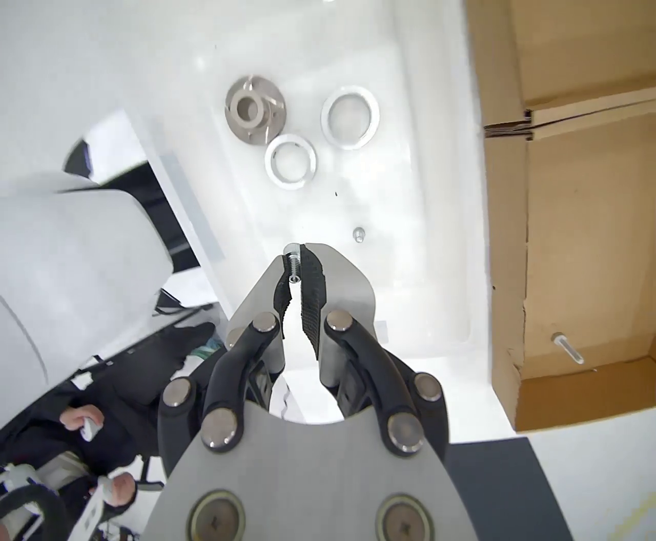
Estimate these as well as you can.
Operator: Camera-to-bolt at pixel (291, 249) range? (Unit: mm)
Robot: 131
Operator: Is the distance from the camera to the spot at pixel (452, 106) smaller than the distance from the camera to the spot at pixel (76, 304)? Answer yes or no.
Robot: yes
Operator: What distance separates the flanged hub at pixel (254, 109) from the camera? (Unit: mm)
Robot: 209
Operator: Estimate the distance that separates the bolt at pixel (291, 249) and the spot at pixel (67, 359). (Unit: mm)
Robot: 294
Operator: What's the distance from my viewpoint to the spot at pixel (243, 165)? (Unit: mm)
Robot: 247
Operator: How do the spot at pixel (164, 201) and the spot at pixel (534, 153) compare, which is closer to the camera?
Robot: spot at pixel (534, 153)
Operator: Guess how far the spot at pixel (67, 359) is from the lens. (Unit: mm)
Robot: 248
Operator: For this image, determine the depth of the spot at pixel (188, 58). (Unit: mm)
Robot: 212
